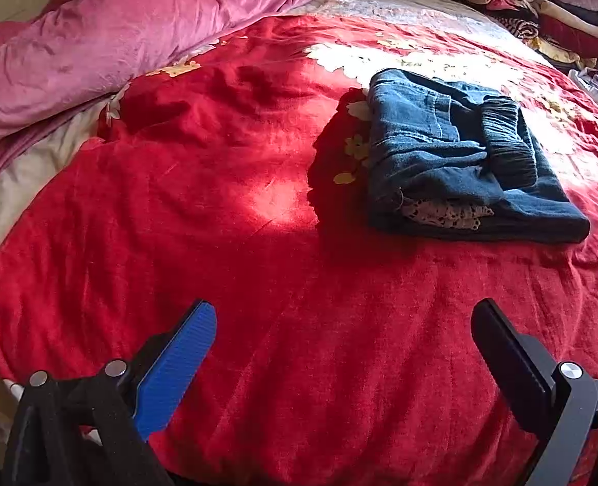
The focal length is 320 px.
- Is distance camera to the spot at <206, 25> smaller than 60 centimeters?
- yep
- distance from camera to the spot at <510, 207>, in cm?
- 18.4 centimeters
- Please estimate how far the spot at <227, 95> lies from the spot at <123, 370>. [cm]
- 29.9 centimeters
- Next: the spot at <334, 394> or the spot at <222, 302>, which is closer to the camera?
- the spot at <334, 394>
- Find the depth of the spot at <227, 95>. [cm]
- 30.3 centimeters
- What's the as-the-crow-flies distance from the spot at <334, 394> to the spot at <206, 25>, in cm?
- 55.9 centimeters
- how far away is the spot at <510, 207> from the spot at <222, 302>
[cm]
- 19.8 centimeters
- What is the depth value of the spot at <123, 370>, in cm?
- 7.2 centimeters
